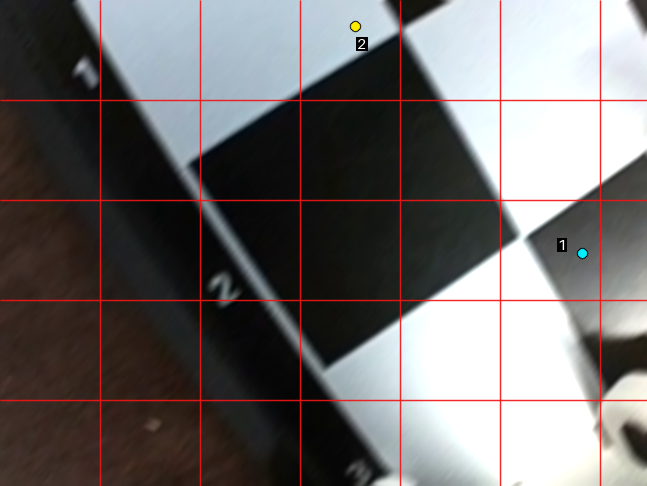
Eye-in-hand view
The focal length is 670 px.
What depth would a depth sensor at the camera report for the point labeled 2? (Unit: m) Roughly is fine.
about 0.08 meters
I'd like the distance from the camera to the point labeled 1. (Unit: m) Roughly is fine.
about 0.09 meters
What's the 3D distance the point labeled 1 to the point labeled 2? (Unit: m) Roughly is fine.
about 0.04 meters
